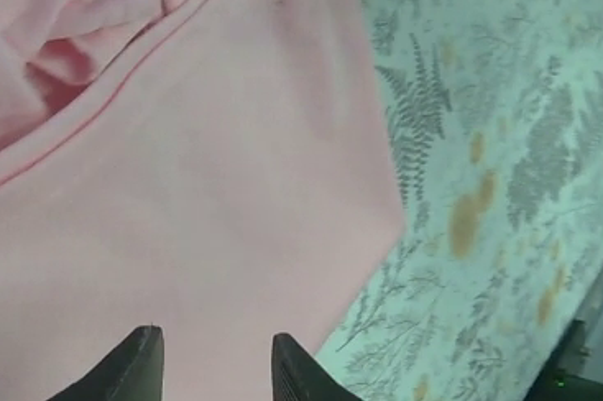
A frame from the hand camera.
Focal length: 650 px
Give the distance from the end effector fingertips to the pink cloth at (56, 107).
(A) 2 inches
(B) 4 inches
(C) 1 inch
(D) 8 inches

(B)

